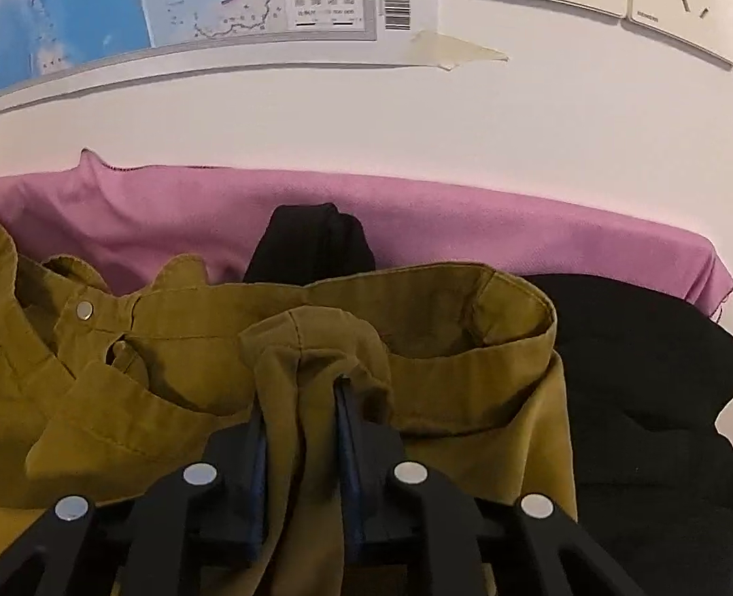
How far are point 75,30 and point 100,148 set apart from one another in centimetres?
10.1

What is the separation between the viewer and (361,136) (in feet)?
0.81

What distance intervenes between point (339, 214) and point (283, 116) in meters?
0.07

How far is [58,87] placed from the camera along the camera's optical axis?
0.721ft

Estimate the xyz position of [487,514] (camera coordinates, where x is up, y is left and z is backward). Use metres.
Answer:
(-0.043, -0.026, -0.073)

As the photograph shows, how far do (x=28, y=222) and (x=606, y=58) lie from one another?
47.7cm

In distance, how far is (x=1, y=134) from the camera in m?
0.25

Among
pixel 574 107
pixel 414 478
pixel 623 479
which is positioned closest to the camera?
pixel 414 478

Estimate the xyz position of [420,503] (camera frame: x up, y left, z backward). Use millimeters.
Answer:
(-37, -11, -70)

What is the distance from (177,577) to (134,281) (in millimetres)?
301

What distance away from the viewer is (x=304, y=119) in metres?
0.24

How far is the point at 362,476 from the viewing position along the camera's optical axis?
8.0 centimetres

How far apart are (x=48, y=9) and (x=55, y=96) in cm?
7.5

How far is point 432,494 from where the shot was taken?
72 millimetres

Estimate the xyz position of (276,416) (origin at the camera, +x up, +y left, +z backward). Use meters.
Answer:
(-0.029, 0.021, -0.096)

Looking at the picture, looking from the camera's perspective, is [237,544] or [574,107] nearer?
[237,544]

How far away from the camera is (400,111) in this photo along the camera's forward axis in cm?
23.4

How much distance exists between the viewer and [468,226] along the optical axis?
9.88 inches

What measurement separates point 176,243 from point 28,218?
173mm

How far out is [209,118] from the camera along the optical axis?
244mm

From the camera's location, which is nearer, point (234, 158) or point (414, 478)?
point (414, 478)

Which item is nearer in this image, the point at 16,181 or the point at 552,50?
the point at 552,50

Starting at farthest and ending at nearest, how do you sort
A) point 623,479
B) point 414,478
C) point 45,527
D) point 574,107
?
point 574,107 → point 623,479 → point 414,478 → point 45,527
